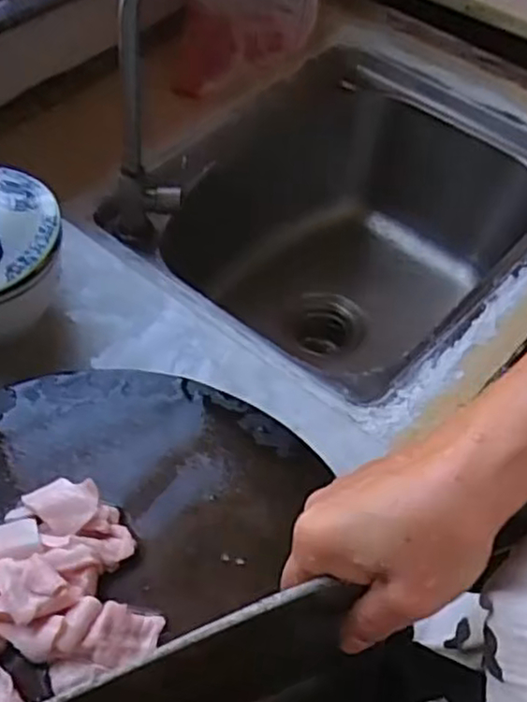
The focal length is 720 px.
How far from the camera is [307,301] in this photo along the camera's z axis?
0.997 metres

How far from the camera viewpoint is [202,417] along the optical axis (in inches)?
18.84

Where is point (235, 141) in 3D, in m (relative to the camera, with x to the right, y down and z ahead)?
(-0.037, -0.243, 0.917)

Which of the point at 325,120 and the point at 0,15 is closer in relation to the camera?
the point at 0,15

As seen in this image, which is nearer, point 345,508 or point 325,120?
point 345,508

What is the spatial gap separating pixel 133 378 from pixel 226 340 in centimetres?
11.4

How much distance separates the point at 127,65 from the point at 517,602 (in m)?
0.550

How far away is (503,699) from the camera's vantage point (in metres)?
0.284

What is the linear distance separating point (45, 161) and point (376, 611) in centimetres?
72.8

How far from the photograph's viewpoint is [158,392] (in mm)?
496

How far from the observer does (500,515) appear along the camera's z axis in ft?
0.926

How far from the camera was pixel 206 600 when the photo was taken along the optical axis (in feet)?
1.312

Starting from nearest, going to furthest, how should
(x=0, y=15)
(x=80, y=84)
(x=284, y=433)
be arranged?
(x=284, y=433) → (x=0, y=15) → (x=80, y=84)

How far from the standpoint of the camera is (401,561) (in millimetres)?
281

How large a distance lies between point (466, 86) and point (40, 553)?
0.799 meters

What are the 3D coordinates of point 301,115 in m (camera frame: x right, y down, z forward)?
(0.043, -0.280, 0.951)

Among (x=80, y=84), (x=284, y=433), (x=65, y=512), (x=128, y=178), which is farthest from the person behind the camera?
(x=80, y=84)

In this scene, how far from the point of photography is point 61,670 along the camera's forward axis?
360 mm

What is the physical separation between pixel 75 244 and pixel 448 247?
0.606 meters

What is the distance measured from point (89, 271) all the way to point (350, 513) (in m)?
0.401

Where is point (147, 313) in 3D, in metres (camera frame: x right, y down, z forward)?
(-0.097, -0.028, 0.597)

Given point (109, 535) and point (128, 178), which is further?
point (128, 178)

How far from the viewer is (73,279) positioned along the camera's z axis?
2.017 feet
